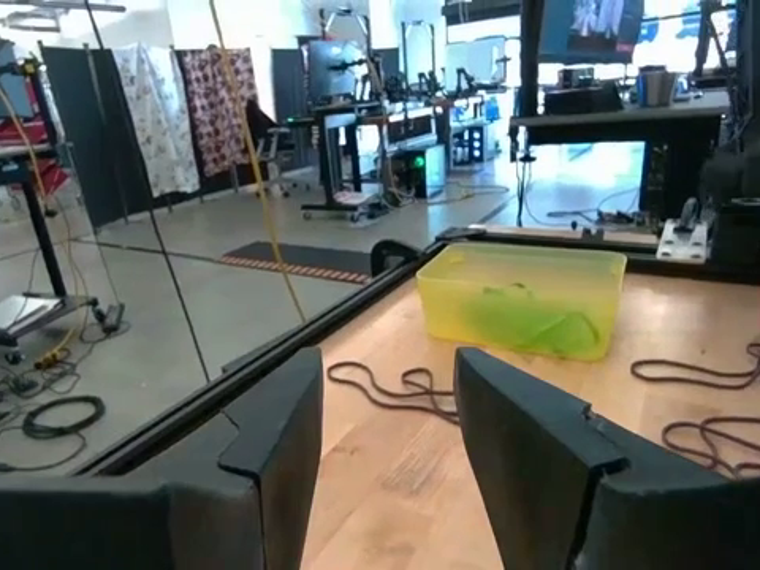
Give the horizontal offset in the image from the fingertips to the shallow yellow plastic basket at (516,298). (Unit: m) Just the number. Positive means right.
0.146
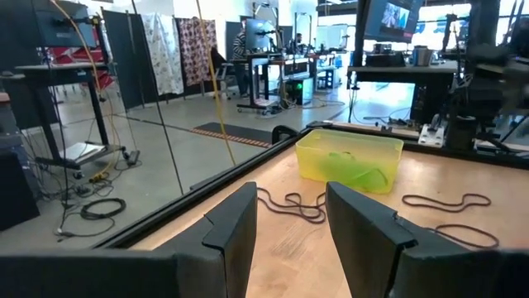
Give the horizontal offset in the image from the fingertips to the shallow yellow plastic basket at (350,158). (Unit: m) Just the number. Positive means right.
0.134
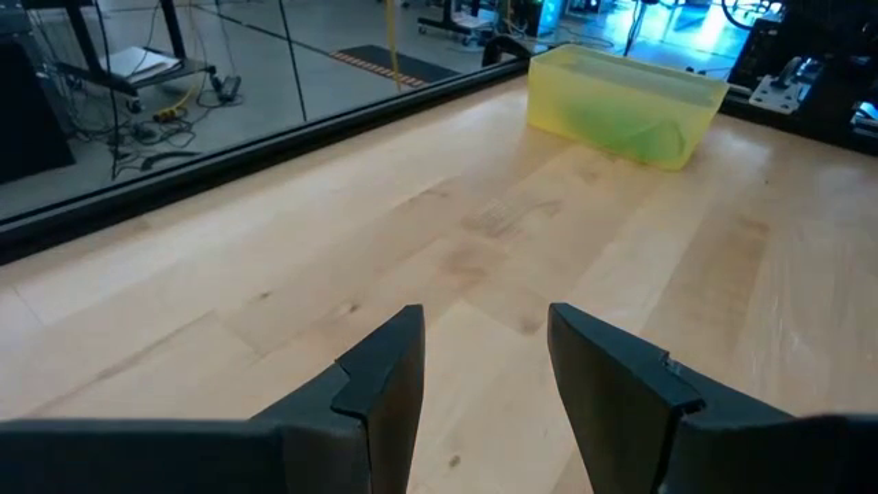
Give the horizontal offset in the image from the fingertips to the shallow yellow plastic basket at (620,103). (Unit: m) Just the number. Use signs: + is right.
0.159
